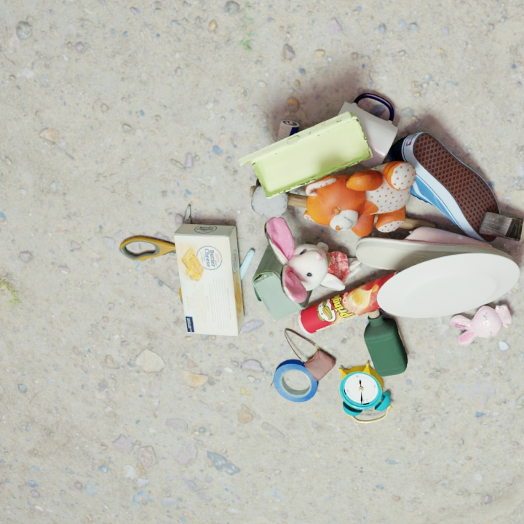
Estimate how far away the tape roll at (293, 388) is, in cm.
135.8
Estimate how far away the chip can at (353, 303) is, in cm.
122.1
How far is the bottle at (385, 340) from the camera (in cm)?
125.6
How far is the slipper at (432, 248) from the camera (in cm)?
115.2
